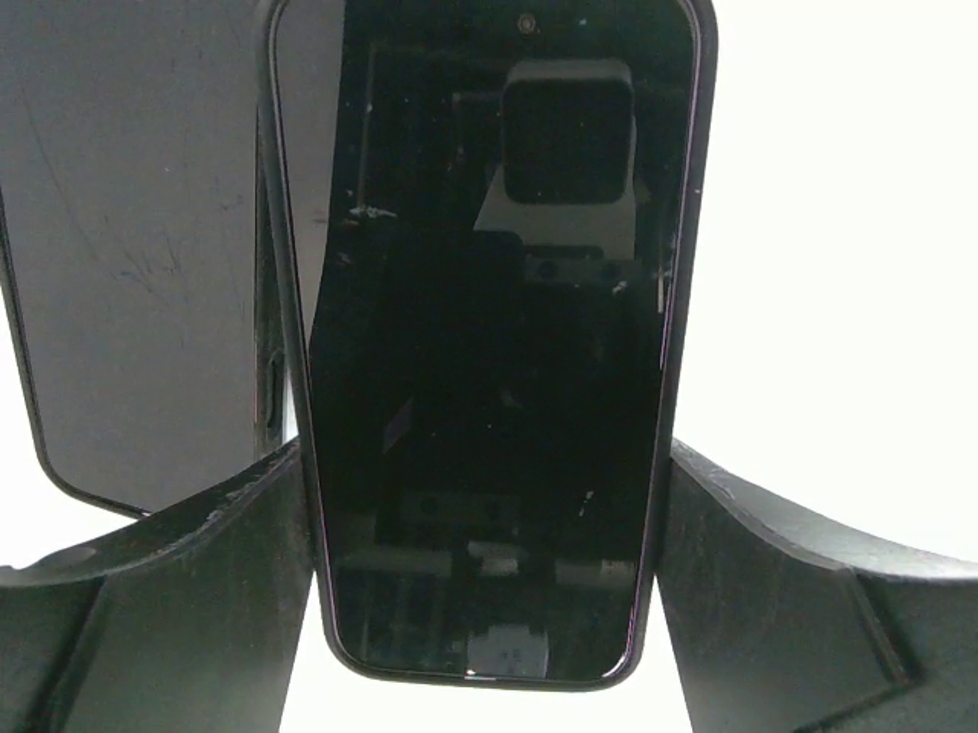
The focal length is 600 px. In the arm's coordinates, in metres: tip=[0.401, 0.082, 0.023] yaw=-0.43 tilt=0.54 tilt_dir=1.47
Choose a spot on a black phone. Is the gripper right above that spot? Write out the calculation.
Black phone: pixel (489, 338)
Spot straight below the gripper: (486, 442)
Error right in the picture ≈ 0.007 m
Error up in the picture ≈ 0.036 m
Picture right, in the arm's axes = (cos(yaw), sin(yaw)) = (cos(-0.43), sin(-0.43)) = (0.909, -0.417)
Picture up, in the arm's axes = (-sin(yaw), cos(yaw)) = (0.417, 0.909)
Move = error right × picture right + error up × picture up = 0.007 × (0.909, -0.417) + 0.036 × (0.417, 0.909) = (0.021, 0.030) m
New position = tip + move = (0.401, 0.082) + (0.021, 0.030) = (0.422, 0.112) m
Distance to move = √(0.021² + 0.030²) = 0.037 m
Lined up (within 0.02 m)? 0.037 ≥ 0.02, so no
